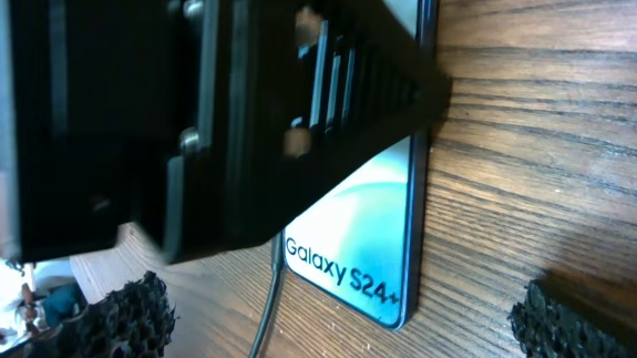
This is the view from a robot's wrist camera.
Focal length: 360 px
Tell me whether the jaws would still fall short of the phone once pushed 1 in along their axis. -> Yes.
